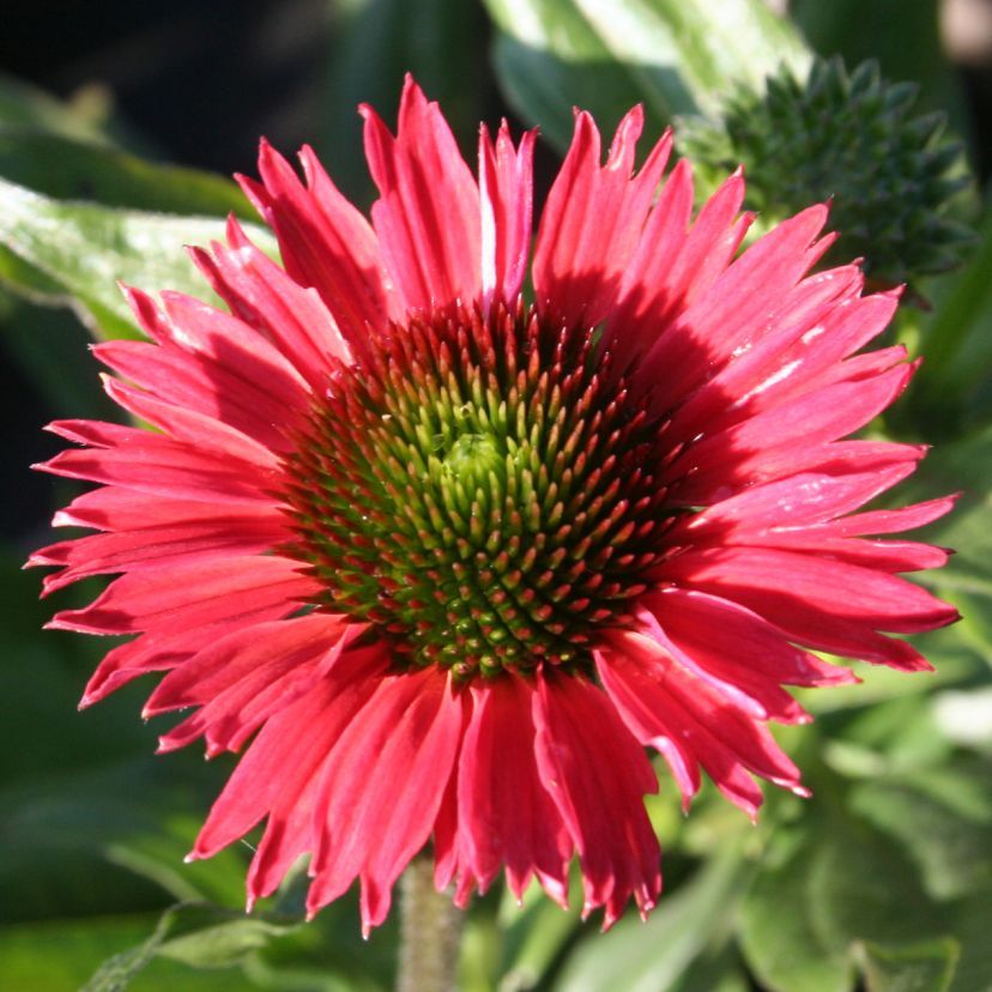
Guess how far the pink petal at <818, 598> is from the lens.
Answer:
Roughly 17.6 cm
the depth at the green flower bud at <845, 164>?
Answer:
Roughly 21.2 cm
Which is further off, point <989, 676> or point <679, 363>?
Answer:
Point <989, 676>
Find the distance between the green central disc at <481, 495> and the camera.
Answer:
Roughly 20.2 cm
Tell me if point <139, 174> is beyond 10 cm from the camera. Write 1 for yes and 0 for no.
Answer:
1
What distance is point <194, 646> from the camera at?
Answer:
Roughly 18.2 cm
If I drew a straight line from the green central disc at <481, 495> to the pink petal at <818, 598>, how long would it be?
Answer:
Roughly 4.0 cm
